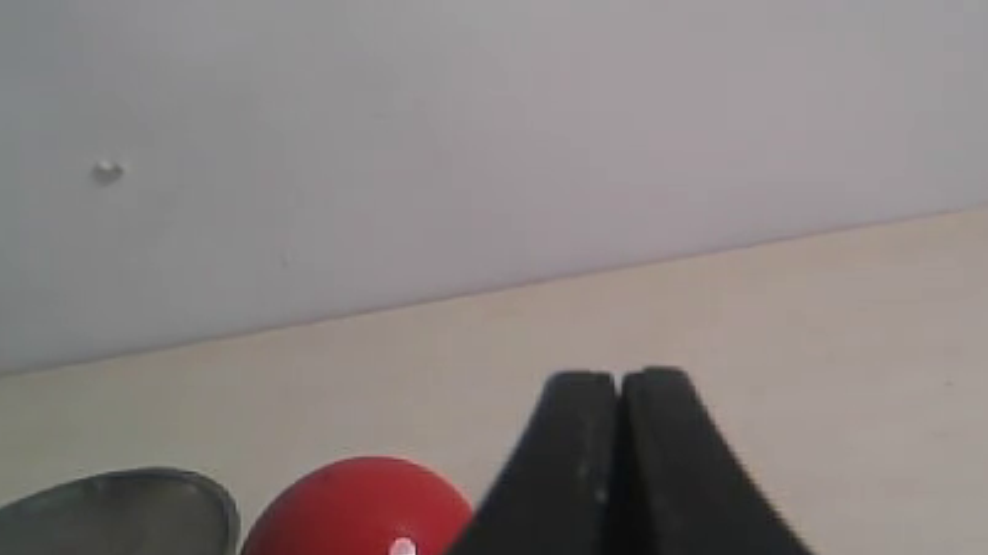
Question: Where does the red button sit, left or right, with respect to the gripper?
Answer: left

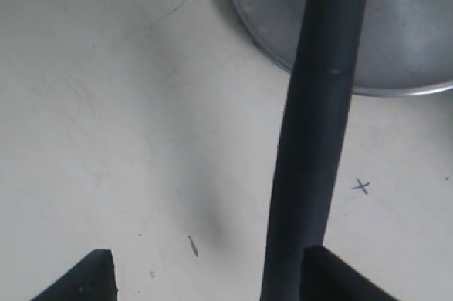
Question: Where does the penned cross sit, left or right, with respect to the gripper?
Answer: right

